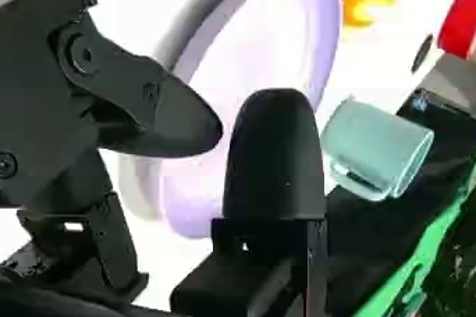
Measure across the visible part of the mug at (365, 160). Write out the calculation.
Physical size ≈ 9.1 cm
Edge pixels: (351, 192), (388, 111)
Apparent size = √((388 - 351)² + (192 - 111)²) = 89 px
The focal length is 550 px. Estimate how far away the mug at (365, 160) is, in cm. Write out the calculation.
Depth = focal length × physical size / apparent size = 550 × 9.1 / 89 = 56.2 cm
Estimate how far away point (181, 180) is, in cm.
34.6
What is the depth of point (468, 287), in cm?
390.6
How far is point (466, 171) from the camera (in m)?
1.157
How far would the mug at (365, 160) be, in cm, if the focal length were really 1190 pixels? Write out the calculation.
Depth = focal length × physical size / apparent size = 1190 × 9.1 / 89 = 121.7 cm
